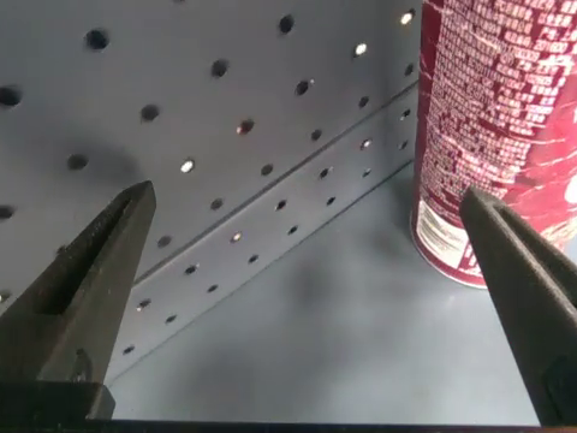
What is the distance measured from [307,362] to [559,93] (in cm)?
13.9

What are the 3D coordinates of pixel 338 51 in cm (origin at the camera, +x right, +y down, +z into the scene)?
(1.7, -5.8, 13.8)

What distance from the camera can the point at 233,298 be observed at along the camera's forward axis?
0.199 metres

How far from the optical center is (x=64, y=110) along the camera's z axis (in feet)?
0.326

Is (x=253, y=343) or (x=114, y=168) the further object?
(x=253, y=343)

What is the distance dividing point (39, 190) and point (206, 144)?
0.052 m

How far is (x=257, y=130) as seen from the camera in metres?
0.142

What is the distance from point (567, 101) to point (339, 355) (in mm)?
129

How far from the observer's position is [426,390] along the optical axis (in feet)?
0.542

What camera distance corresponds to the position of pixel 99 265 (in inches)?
3.49

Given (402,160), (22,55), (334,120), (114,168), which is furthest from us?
(402,160)

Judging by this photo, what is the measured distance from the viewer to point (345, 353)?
17.8 cm

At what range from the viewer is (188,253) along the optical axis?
0.163m

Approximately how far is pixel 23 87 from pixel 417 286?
16.9 centimetres

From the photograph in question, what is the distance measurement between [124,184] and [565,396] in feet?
0.416

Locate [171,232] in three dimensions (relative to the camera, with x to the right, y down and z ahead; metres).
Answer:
(-0.045, 0.006, 0.151)

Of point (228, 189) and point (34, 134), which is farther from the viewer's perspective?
point (228, 189)

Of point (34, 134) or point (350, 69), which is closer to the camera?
point (34, 134)

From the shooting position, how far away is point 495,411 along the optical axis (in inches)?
6.16

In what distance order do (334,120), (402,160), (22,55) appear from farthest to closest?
1. (402,160)
2. (334,120)
3. (22,55)

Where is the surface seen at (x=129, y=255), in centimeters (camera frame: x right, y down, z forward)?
(-4.3, 1.1, 10.5)

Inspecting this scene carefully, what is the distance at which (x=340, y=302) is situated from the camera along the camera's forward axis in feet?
0.622
